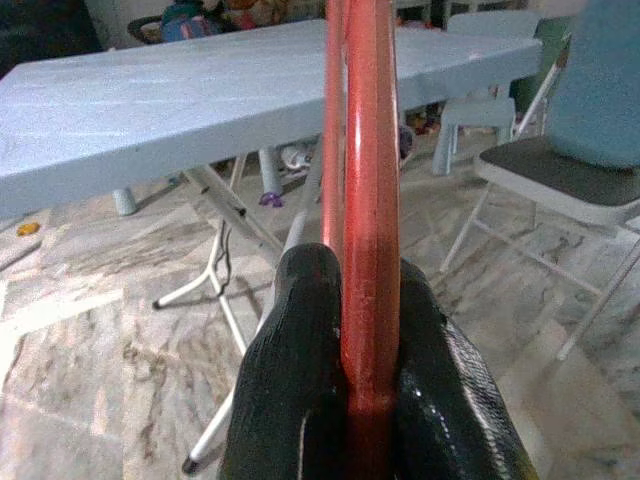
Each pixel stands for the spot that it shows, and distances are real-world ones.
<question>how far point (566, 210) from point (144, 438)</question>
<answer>102.2 centimetres</answer>
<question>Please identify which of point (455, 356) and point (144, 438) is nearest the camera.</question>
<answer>point (455, 356)</answer>
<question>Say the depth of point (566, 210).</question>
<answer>81.5 centimetres</answer>
